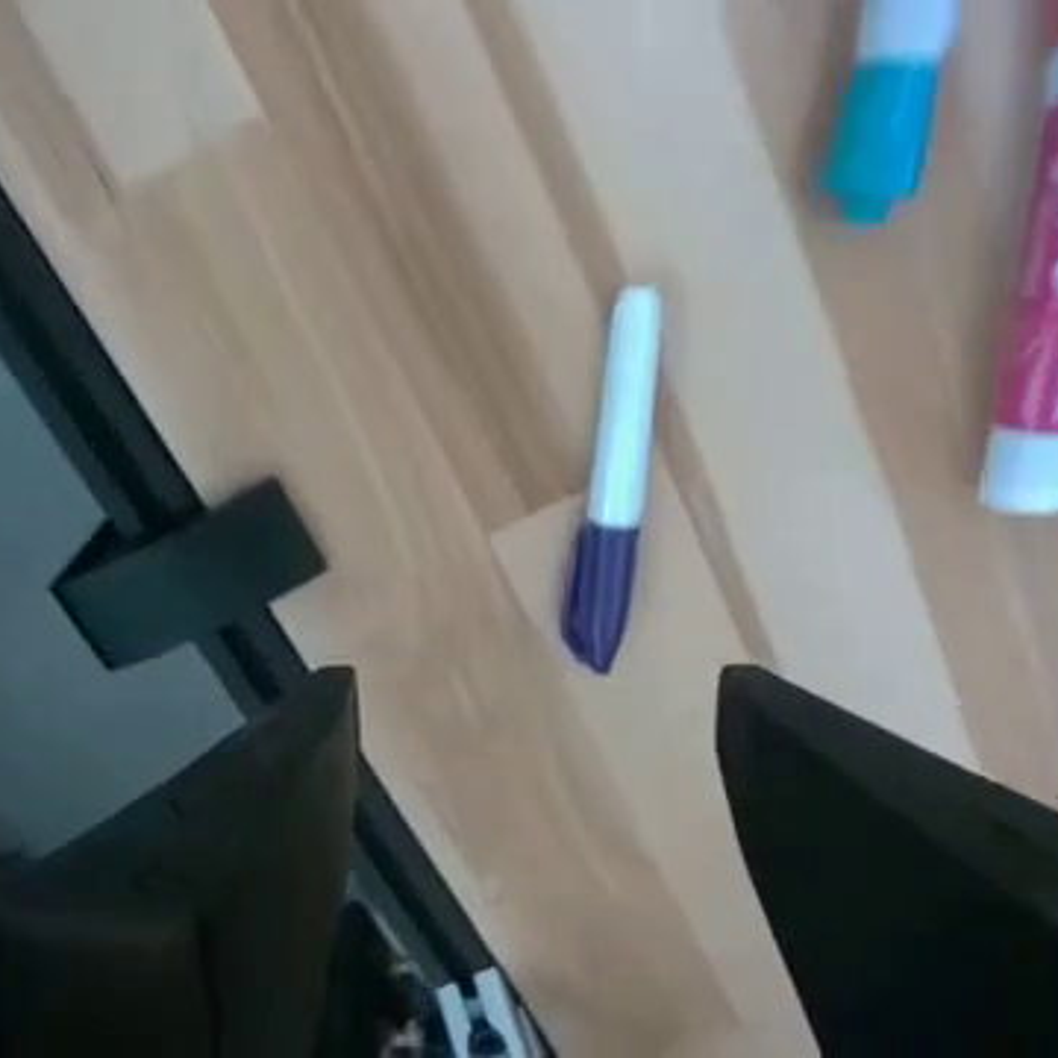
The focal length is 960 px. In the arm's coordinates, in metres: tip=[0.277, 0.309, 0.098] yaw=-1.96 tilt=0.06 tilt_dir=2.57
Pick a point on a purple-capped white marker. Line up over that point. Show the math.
Purple-capped white marker: at (606, 483)
Where the gripper would land: (501, 414)
Gap right in the picture ≈ 0.023 m
Gap up in the picture ≈ -0.013 m
Picture right, in the arm's axes = (cos(yaw), sin(yaw)) = (cos(-1.96), sin(-1.96)) = (-0.379, -0.925)
Picture up, in the arm's axes = (-sin(yaw), cos(yaw)) = (0.925, -0.379)
Move = gap right × picture right + gap up × picture up = 0.023 × (-0.379, -0.925) + (-0.013) × (0.925, -0.379) = (-0.021, -0.016) m
New position = tip + move = (0.277, 0.309) + (-0.021, -0.016) = (0.256, 0.293) m
Length of the move = √((-0.021)² + (-0.016)²) = 0.026 m
Already lined up (within 0.02 m)? 0.026 ≥ 0.02, so no
